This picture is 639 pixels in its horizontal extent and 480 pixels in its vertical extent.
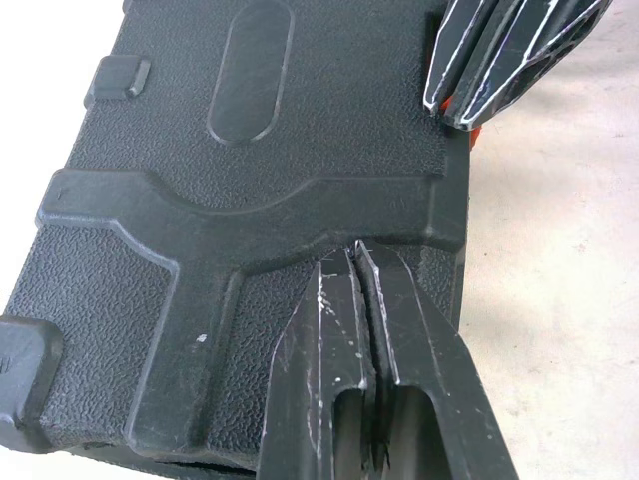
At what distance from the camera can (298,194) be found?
0.105m

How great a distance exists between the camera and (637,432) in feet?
0.404

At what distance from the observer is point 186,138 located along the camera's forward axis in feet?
0.396

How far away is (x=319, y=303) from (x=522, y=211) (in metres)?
0.120

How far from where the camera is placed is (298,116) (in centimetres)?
11.6

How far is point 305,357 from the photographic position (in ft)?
0.199

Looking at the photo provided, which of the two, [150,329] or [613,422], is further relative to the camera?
[613,422]

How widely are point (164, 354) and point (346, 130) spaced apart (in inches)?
2.96

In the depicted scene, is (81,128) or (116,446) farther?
(81,128)

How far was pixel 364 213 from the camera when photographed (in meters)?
0.099

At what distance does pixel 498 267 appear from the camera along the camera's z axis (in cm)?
14.7

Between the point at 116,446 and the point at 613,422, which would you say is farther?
the point at 613,422

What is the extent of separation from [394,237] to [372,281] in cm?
2.6

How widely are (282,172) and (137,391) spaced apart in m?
0.065

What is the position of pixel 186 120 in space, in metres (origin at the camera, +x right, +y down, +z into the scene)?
(-0.041, -0.038, 0.123)

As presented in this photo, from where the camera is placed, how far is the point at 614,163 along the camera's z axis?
0.156 metres

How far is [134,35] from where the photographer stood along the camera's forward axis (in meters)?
0.143

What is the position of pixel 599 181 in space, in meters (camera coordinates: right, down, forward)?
(0.111, -0.023, 0.154)

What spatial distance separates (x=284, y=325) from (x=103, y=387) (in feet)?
0.146

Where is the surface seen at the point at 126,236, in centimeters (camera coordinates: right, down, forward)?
(-5.2, -0.1, 10.7)

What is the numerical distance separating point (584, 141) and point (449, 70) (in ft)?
0.327
